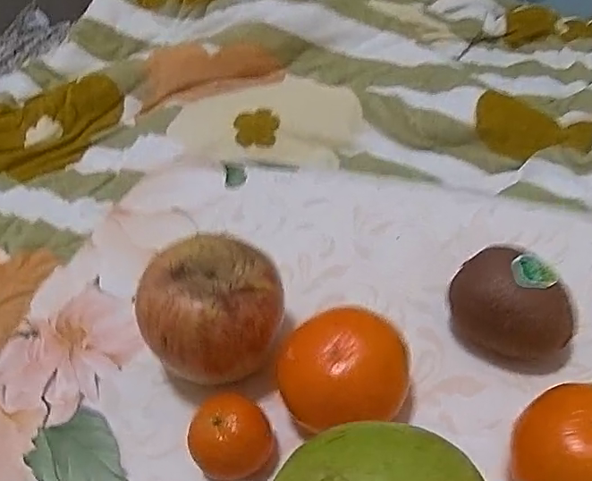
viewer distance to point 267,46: 0.89 m
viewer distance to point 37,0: 1.31 m
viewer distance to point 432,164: 0.69 m
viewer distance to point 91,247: 0.37 m
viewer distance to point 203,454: 0.21 m
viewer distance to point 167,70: 0.90 m
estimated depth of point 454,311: 0.25 m
